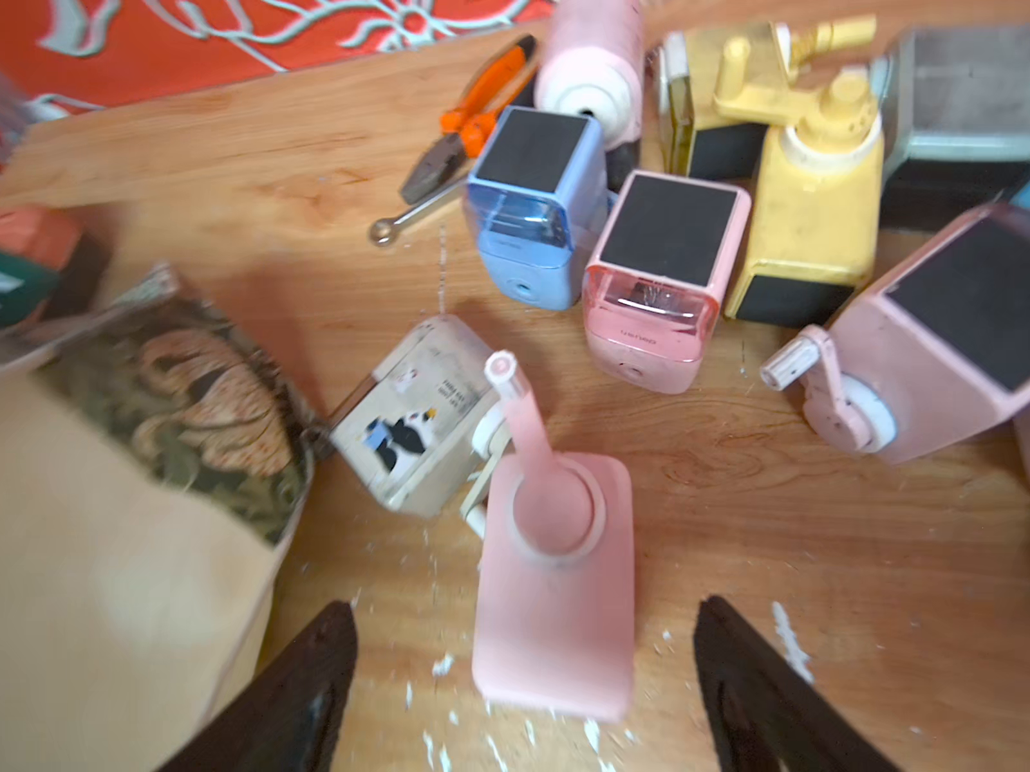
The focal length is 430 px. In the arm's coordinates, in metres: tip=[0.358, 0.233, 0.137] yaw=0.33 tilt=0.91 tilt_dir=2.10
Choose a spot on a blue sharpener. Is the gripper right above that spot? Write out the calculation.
Blue sharpener: pixel (534, 199)
Going straight down, the gripper lands at: (573, 611)
Offset right in the picture ≈ -0.010 m
Offset up in the picture ≈ 0.160 m
Picture right, in the arm's axes = (cos(yaw), sin(yaw)) = (cos(0.33), sin(0.33)) = (0.946, 0.324)
Picture up, in the arm's axes = (-sin(yaw), cos(yaw)) = (-0.324, 0.946)
Move = offset right · picture right + offset up · picture up = -0.010 · (0.946, 0.324) + 0.160 · (-0.324, 0.946) = (-0.061, 0.148) m
Target = tip + move = (0.358, 0.233) + (-0.061, 0.148) = (0.297, 0.381) m
Distance to move = √((-0.061)² + 0.148²) = 0.160 m
Lined up (within 0.02 m)? 0.160 ≥ 0.02, so no
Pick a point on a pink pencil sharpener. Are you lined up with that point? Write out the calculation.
Pink pencil sharpener: pixel (667, 248)
Going straight down, the gripper lands at: (573, 611)
Offset right in the picture ≈ 0.044 m
Offset up in the picture ≈ 0.123 m
Picture right, in the arm's axes = (cos(yaw), sin(yaw)) = (cos(0.33), sin(0.33)) = (0.946, 0.324)
Picture up, in the arm's axes = (-sin(yaw), cos(yaw)) = (-0.324, 0.946)
Move = offset right · picture right + offset up · picture up = 0.044 · (0.946, 0.324) + 0.123 · (-0.324, 0.946) = (0.002, 0.131) m
Target = tip + move = (0.358, 0.233) + (0.002, 0.131) = (0.360, 0.364) m
Distance to move = √(0.002² + 0.131²) = 0.131 m
Lined up (within 0.02 m)? 0.131 ≥ 0.02, so no
